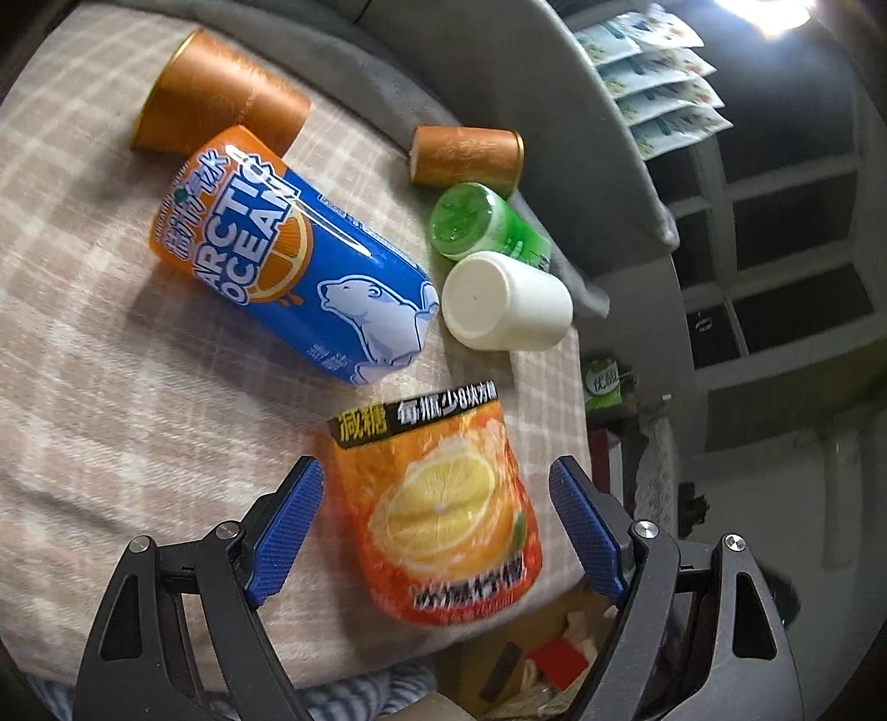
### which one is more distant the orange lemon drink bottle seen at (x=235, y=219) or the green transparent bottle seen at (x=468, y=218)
The green transparent bottle.

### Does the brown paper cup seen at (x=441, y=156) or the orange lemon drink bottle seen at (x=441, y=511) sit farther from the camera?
The brown paper cup.

